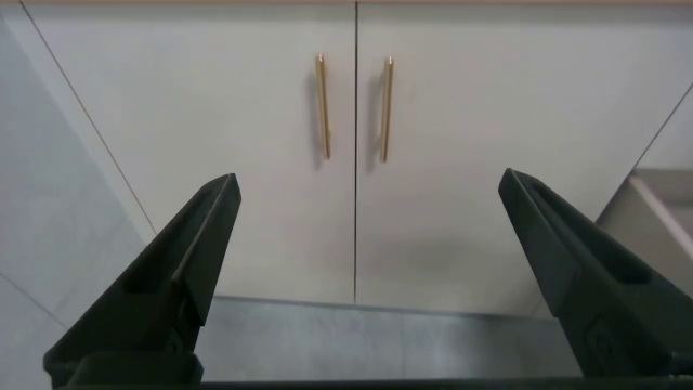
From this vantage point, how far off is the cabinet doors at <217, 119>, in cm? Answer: That's 47.4 centimetres.
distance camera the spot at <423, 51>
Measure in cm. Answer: I'd estimate 38.9 centimetres.
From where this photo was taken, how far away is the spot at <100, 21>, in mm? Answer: Roughly 397 millimetres from the viewpoint.
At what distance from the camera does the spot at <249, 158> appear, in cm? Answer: I'd estimate 51.6 centimetres.
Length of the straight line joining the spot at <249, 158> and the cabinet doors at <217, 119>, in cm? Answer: Estimated: 7.2 centimetres.
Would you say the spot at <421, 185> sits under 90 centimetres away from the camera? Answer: yes
